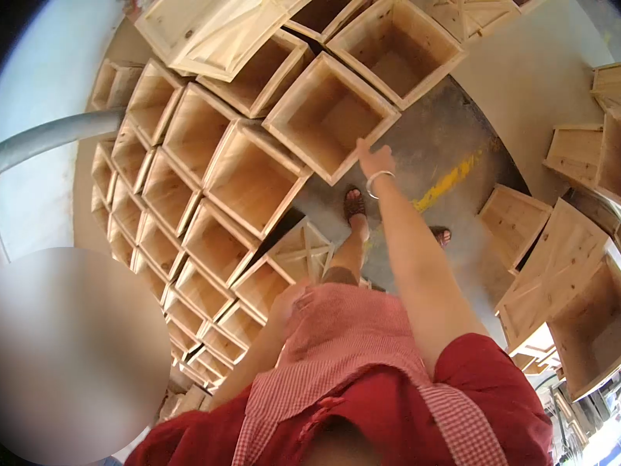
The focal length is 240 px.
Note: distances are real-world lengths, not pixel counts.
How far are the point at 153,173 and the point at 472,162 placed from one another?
1.319 meters

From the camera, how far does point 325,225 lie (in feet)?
3.657

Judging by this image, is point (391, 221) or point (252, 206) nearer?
point (391, 221)

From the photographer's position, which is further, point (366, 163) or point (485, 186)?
point (485, 186)

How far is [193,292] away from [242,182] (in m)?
0.605

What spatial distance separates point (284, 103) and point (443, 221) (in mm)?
826

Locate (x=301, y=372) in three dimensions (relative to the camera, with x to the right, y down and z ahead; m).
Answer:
(-0.013, 0.169, 0.256)

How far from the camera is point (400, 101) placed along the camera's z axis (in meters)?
0.475

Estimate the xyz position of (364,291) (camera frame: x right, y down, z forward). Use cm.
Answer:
(14.2, 15.5, 60.6)

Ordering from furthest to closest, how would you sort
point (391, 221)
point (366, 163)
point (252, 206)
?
point (252, 206) → point (366, 163) → point (391, 221)

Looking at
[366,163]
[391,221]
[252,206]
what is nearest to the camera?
[391,221]

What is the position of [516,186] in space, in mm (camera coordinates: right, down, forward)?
(863, -206, 717)

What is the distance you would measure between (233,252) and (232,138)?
0.477 m

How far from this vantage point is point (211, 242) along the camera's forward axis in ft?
3.010

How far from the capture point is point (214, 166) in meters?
0.653

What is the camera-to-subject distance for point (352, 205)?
1042 mm

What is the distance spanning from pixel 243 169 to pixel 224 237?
29.6 cm

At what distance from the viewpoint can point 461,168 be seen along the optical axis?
2.827 feet

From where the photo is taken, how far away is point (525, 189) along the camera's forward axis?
0.664 meters

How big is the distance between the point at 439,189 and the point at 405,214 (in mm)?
714

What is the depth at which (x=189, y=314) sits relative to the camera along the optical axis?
108.9 cm

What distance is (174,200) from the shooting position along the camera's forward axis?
32.13 inches
